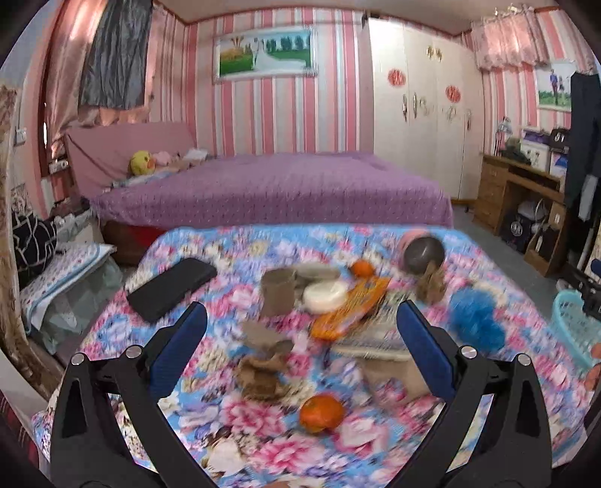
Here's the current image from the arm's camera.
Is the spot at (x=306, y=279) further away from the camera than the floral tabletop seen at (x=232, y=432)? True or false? True
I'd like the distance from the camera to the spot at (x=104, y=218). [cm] About 99.9 centimetres
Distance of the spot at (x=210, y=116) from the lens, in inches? About 101.3 inches
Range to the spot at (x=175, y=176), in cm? About 150.2 centimetres
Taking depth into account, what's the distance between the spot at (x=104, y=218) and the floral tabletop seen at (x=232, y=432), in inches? About 55.8 inches
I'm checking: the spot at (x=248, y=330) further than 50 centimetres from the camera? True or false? False
